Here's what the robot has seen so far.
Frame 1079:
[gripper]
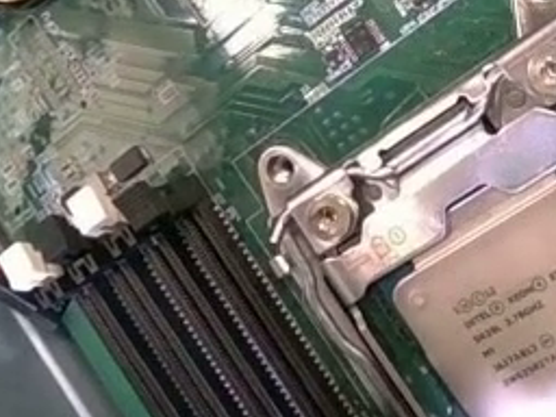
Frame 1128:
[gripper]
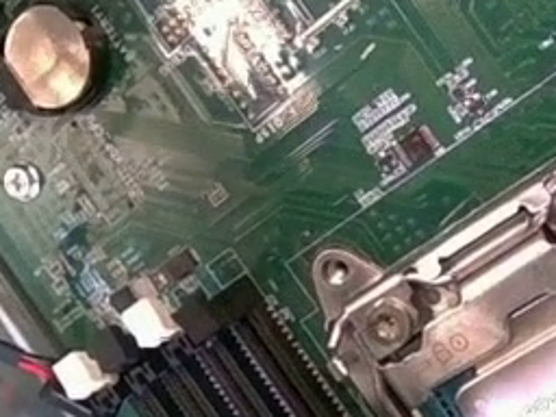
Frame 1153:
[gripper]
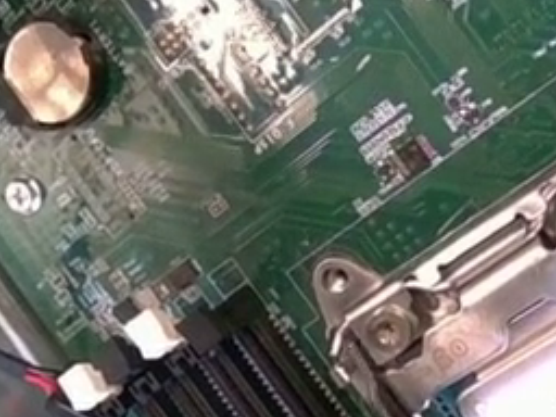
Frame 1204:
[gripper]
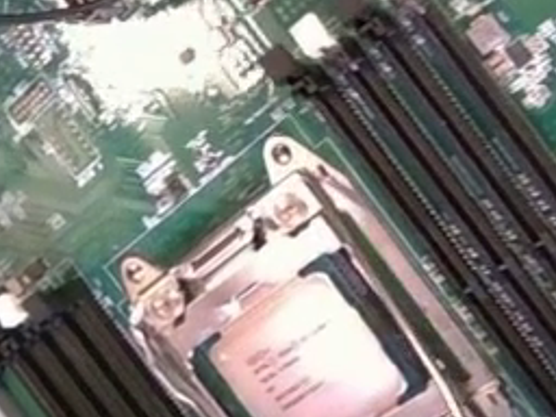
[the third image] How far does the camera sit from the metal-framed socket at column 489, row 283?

Roughly 146 millimetres from the viewpoint.

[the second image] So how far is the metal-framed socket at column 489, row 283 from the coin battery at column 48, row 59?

Roughly 94 millimetres in a straight line.

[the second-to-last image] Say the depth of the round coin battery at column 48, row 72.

The round coin battery at column 48, row 72 sits about 169 millimetres away.

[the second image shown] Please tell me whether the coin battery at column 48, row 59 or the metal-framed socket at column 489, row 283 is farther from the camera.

The coin battery, by depth.

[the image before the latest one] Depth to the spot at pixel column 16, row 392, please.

Close to 176 millimetres.

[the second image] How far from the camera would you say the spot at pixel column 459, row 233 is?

Somewhere near 146 millimetres.

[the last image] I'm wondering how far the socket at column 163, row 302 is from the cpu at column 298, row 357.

Close to 40 millimetres.

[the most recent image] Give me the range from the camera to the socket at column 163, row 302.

Estimated at 232 millimetres.

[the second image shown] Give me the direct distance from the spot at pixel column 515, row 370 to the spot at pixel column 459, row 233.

About 25 millimetres apart.

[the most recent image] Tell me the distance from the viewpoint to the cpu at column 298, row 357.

Looks like 219 millimetres.

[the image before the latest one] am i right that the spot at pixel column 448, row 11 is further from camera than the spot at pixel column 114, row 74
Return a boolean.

false

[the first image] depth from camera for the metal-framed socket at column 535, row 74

Looks like 136 millimetres.

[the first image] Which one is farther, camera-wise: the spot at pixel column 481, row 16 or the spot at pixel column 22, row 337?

Farther: the spot at pixel column 22, row 337

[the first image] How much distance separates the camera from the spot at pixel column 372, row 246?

Roughly 151 millimetres from the viewpoint.

